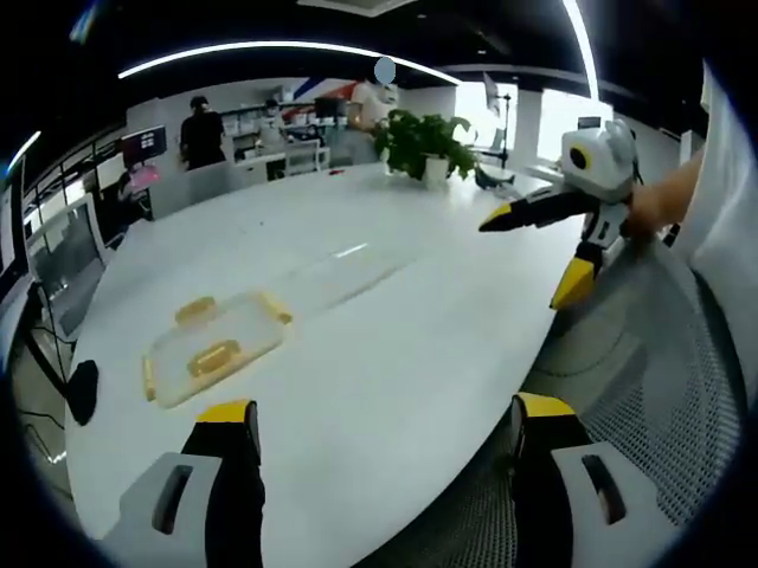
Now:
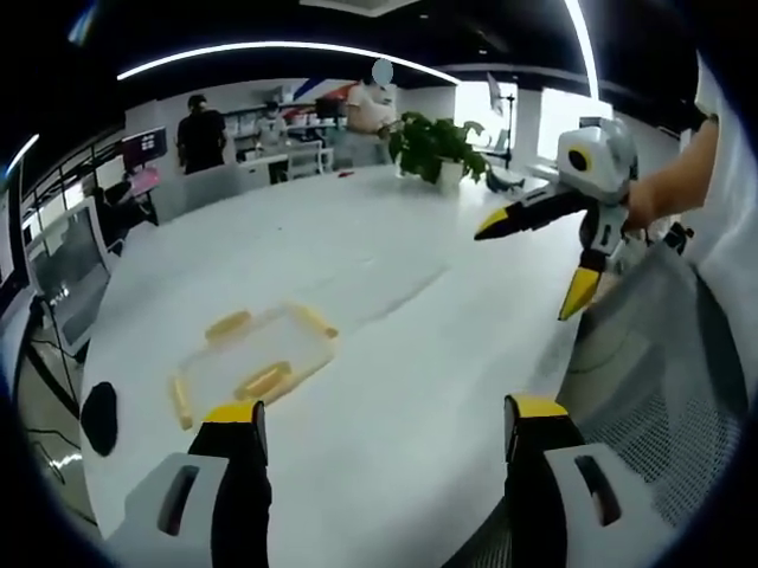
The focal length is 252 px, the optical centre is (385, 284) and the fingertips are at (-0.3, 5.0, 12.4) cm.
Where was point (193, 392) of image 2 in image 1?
[159, 368]
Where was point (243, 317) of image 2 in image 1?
[207, 302]
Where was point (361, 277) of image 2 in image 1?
[328, 267]
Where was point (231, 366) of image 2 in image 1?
[193, 345]
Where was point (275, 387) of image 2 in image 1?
[225, 364]
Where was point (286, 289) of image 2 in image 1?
[261, 279]
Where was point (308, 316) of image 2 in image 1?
[265, 302]
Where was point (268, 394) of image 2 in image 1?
[219, 370]
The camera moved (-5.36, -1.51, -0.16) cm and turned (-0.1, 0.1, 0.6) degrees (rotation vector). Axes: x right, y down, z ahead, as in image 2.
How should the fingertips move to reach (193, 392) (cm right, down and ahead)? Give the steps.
Same point in image 1: (159, 368)
Lens distortion: too large to triangulate
Depth ≈ 19.1 cm
Right of the camera ≈ -20.4 cm
Down from the camera ≈ 11.5 cm
From the fingertips = (right, down, depth) - fingertips = (-20.4, 11.5, 19.1) - (-0.3, 5.0, 12.4) = (-20.1, 6.5, 6.7) cm
Between the fingers? no
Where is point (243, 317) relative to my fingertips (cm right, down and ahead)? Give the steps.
Same point in image 1: (207, 302)
Lens distortion: too large to triangulate
Depth ≈ 25.4 cm
Right of the camera ≈ -16.3 cm
Down from the camera ≈ 3.8 cm
From the fingertips = (right, down, depth) - fingertips = (-16.3, 3.8, 25.4) - (-0.3, 5.0, 12.4) = (-16.0, -1.2, 13.0) cm
Between the fingers? no
